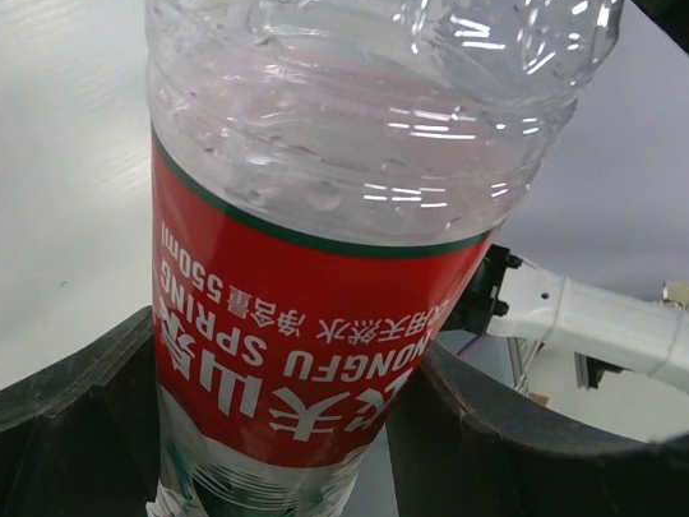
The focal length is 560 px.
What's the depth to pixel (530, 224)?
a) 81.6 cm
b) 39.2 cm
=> a
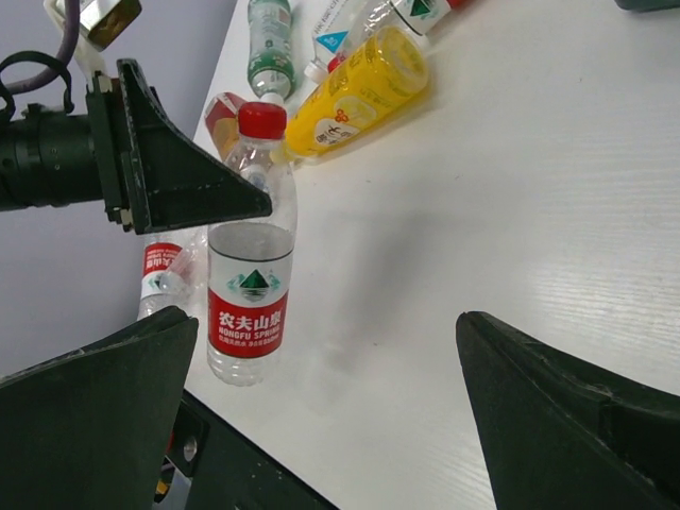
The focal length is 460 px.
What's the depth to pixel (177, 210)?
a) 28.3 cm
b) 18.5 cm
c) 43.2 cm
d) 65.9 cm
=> a
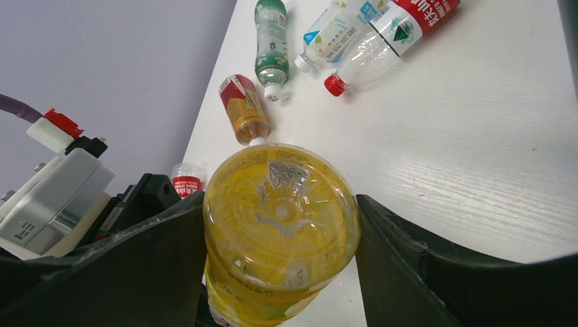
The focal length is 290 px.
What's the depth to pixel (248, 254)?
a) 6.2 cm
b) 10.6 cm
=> b
